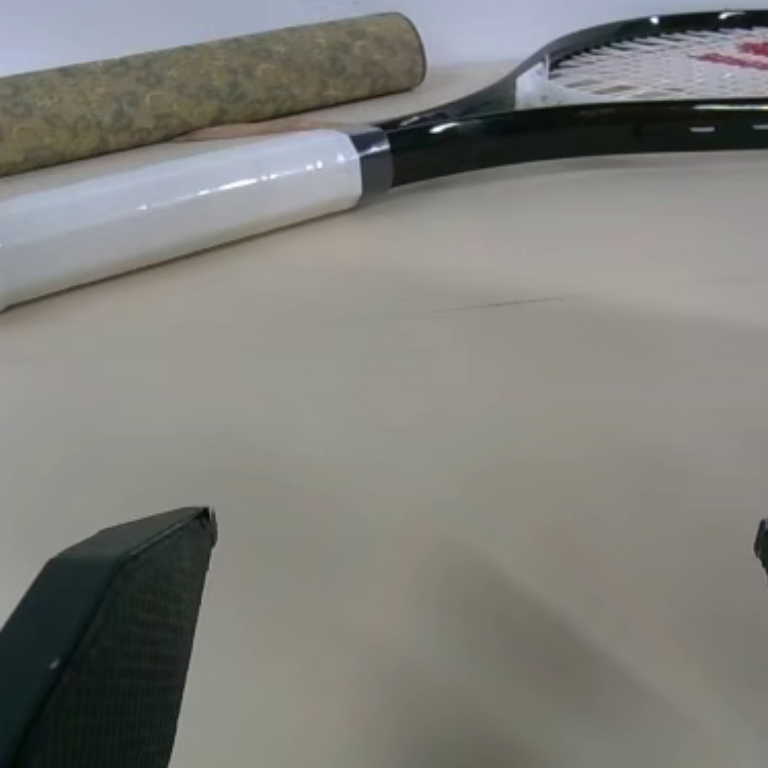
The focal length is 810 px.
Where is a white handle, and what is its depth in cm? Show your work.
Location: (132, 212)
Edge pixels: (136, 167), (161, 263)
Size in pixels = √((161 - 136)² + (263 - 167)²) = 99 px
Actual size ≈ 3.1 cm
Depth = focal length · actual size / size in pixels = 810 · 3.1 / 99 = 25.4 cm
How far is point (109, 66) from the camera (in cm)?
37.7
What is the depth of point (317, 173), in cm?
28.5
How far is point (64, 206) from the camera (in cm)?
25.3
